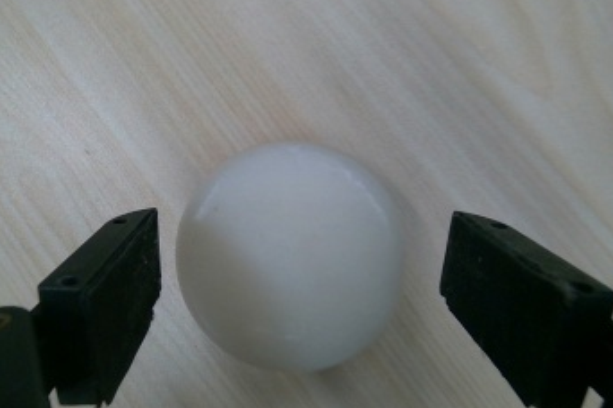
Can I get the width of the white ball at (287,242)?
61 mm
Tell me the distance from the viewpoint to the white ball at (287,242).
105 mm
